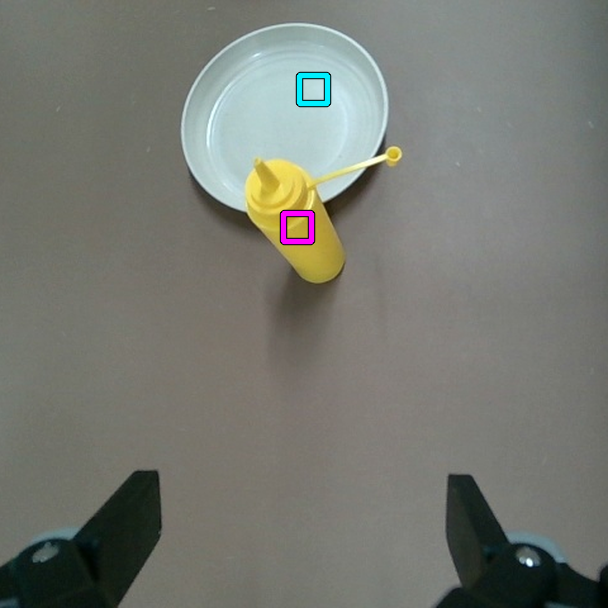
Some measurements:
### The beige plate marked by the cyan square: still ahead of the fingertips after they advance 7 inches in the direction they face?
Yes

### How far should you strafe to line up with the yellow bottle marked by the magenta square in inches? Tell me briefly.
From here, 0.6 inches to the left.

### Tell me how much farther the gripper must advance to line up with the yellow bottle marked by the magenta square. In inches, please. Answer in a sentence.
I'd say 6.3 inches.

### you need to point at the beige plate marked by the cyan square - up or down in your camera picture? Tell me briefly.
Direction: up.

